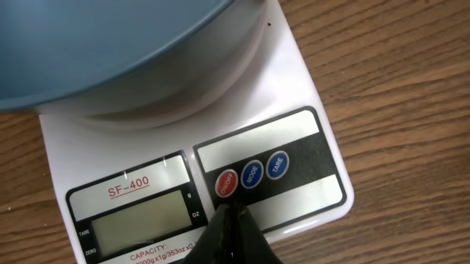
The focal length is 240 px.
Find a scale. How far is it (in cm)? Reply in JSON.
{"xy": [144, 180], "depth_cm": 12.6}
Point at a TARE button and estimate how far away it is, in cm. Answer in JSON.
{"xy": [277, 161], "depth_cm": 12.6}
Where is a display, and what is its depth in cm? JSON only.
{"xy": [129, 227], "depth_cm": 12.5}
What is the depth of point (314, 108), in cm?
12.7
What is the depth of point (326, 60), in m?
0.154
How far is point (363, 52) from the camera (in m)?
0.153
